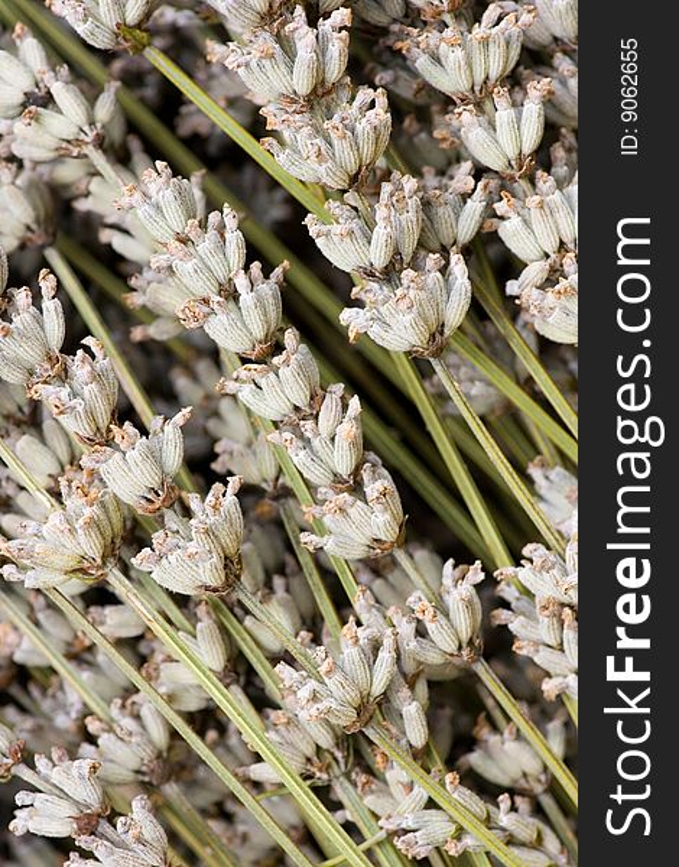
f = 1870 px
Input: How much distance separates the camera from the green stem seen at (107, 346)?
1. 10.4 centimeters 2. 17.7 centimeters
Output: 2
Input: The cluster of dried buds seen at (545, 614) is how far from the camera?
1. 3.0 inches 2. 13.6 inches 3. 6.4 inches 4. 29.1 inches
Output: 3
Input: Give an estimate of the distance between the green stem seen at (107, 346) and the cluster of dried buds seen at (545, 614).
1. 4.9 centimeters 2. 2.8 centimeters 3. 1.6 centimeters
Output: 1
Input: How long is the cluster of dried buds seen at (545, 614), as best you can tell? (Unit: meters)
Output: 0.013 meters.
